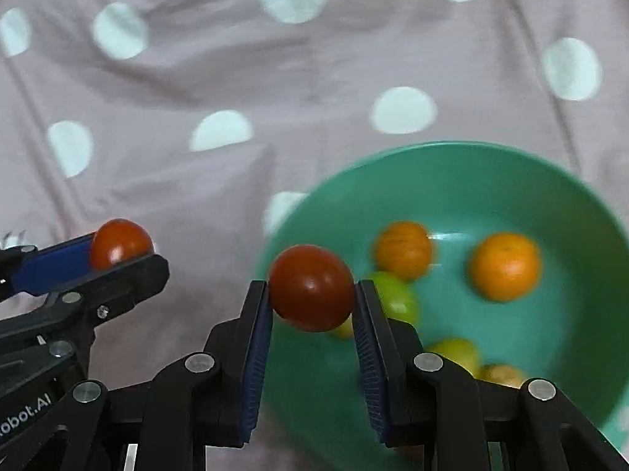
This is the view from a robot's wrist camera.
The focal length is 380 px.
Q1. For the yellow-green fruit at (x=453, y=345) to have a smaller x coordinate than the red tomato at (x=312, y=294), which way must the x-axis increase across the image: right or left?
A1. left

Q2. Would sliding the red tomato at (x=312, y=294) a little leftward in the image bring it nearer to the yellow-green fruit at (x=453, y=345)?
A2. no

